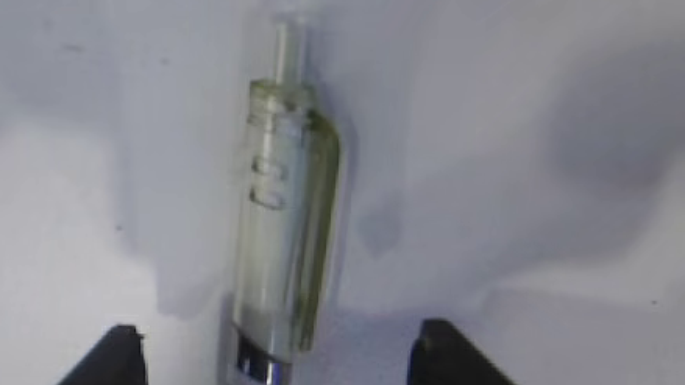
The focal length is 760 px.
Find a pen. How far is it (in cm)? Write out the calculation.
Position in the image: (292, 142)
Edge pixels: (234, 282), (320, 291)
Span in the image = √((320 − 234)² + (291 − 282)²) = 86 px
True span ≈ 1.5 cm
Distance = focal length × true span / span in the image = 760 × 1.5 / 86 = 13.3 cm
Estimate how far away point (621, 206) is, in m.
0.133
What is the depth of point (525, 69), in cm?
12.6
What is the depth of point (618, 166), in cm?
13.0
